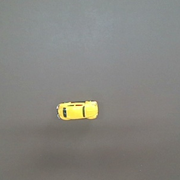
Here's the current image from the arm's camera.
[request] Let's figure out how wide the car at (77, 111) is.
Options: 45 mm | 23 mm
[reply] 45 mm
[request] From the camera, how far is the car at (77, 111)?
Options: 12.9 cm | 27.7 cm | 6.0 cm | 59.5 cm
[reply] 59.5 cm
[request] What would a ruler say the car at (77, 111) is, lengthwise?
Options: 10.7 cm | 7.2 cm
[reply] 10.7 cm
